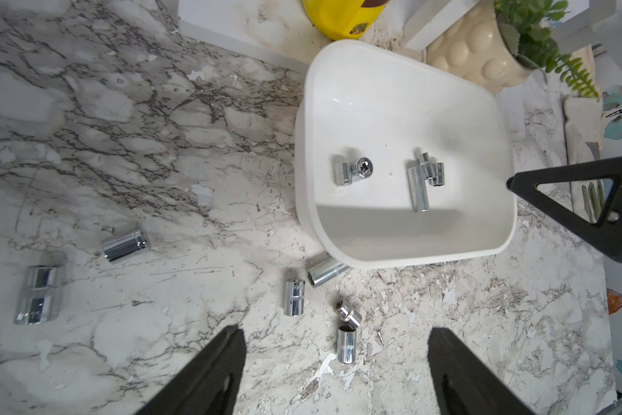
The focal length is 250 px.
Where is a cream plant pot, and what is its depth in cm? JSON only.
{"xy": [470, 52], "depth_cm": 25.5}
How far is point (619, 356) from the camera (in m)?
0.539
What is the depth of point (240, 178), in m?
0.208
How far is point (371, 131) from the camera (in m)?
0.270
